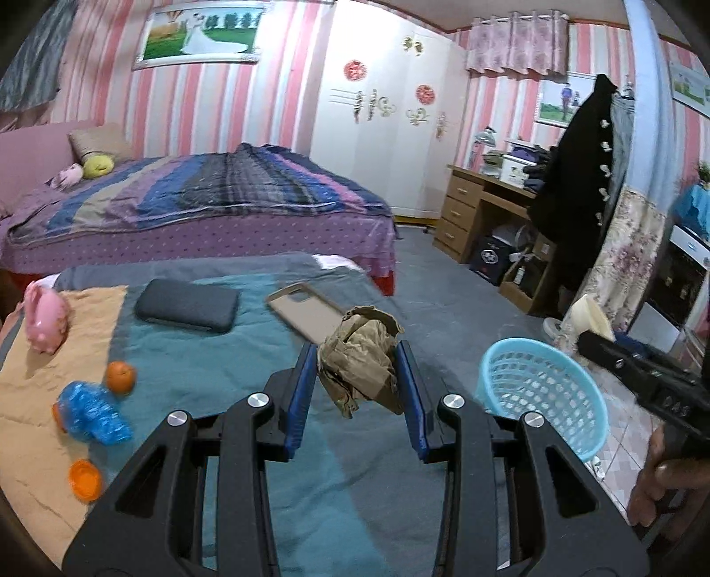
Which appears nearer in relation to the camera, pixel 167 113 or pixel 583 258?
pixel 583 258

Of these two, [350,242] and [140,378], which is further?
[350,242]

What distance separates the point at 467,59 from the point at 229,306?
318.9 cm

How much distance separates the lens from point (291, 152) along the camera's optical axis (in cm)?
246.7

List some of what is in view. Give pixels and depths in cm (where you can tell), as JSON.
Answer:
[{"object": "orange fruit", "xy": [120, 376]}, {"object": "blue crumpled wrapper", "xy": [91, 415]}, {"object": "orange lid", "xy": [85, 480]}, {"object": "basket", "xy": [538, 391], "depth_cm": 39.8}, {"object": "tan phone case", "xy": [306, 311], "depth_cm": 37.7}, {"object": "dark case", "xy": [186, 306], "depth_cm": 31.4}]

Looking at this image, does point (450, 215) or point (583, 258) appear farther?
point (450, 215)

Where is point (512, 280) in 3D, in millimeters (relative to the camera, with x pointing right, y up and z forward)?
(1104, 13, 1692)

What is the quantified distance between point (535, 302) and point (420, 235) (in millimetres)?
1300

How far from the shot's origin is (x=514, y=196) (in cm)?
161.5

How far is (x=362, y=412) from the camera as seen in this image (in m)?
0.253

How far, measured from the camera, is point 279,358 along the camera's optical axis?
296 mm

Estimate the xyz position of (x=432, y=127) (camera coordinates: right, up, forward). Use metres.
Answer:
(0.762, 1.522, 2.304)

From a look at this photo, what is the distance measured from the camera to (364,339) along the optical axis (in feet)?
0.369

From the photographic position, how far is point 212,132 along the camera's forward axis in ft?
6.808

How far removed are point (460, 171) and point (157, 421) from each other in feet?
7.526

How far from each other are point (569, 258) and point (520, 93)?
1.727 meters

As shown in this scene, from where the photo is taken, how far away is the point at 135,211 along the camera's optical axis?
674mm

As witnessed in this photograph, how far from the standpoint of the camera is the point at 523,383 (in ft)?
1.362
